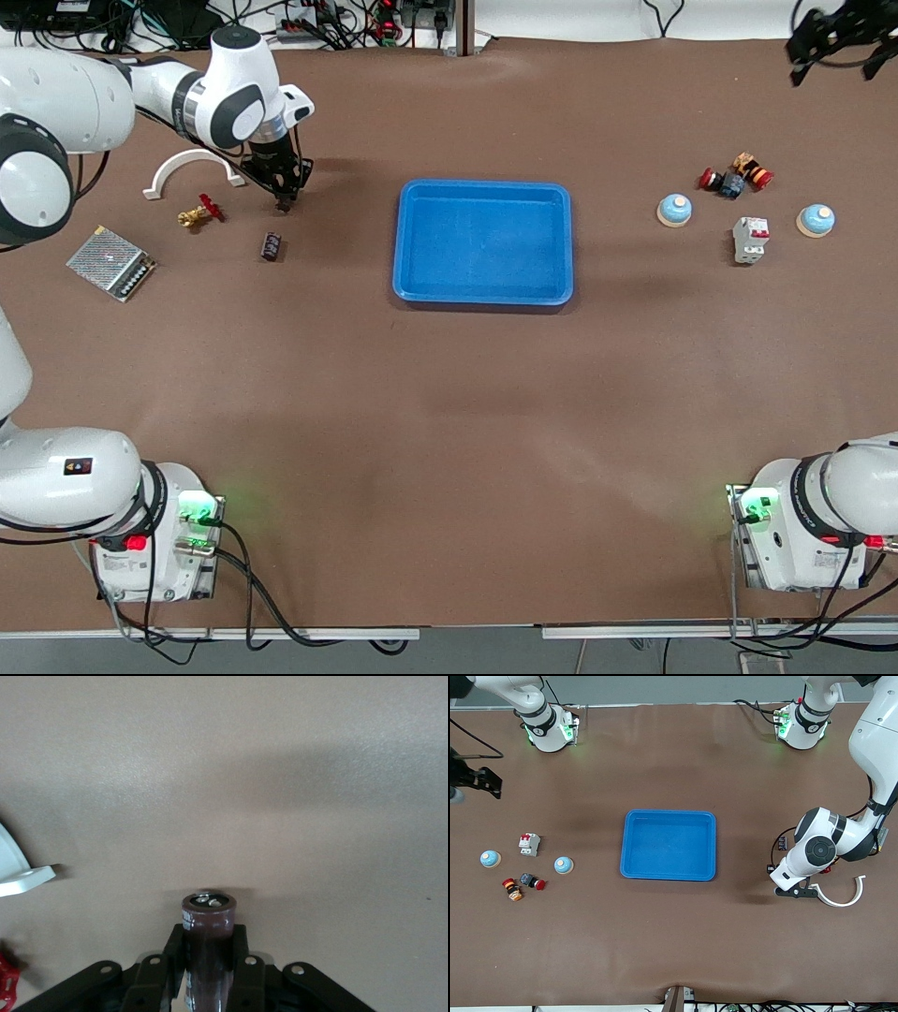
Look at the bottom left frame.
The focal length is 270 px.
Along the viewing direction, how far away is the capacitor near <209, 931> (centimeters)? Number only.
13.3
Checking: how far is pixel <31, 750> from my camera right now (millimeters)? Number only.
153
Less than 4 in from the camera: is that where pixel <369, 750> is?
no
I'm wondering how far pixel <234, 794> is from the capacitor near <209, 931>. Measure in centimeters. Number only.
7.5
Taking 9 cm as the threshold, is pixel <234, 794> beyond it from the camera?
yes
